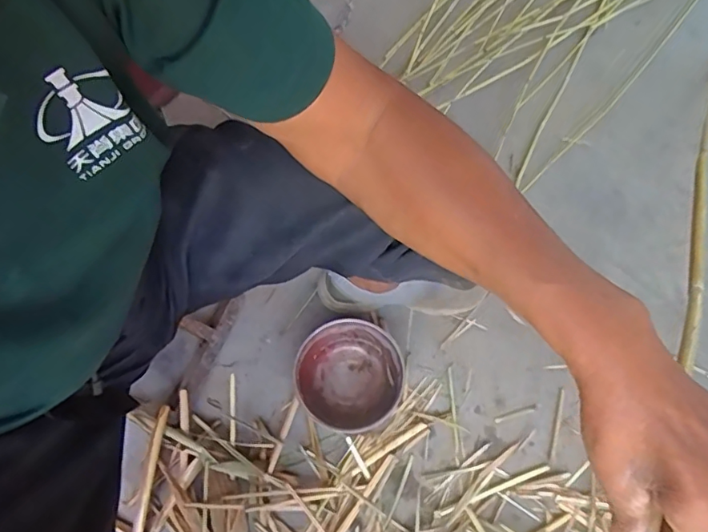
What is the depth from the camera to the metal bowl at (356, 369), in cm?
79.2
